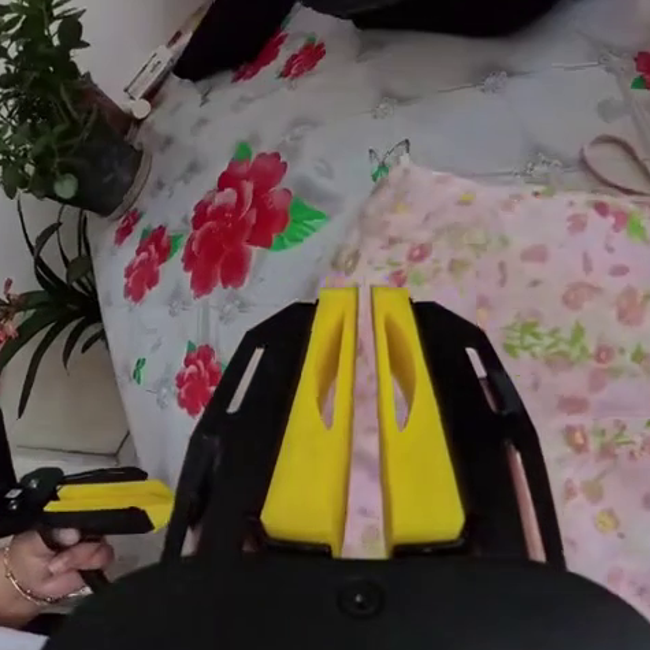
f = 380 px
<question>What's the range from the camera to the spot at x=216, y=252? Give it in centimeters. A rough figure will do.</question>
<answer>Approx. 48cm.</answer>
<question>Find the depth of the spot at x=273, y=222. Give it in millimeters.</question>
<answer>Approx. 429mm.</answer>
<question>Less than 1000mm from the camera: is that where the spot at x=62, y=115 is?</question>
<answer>Yes.</answer>
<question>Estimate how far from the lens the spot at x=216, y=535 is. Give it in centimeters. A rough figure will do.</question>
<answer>Approx. 6cm.</answer>
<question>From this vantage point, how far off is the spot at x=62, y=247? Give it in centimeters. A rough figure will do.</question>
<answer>Approx. 99cm.</answer>
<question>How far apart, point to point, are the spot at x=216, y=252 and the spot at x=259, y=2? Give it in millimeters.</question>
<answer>Approx. 515mm.</answer>
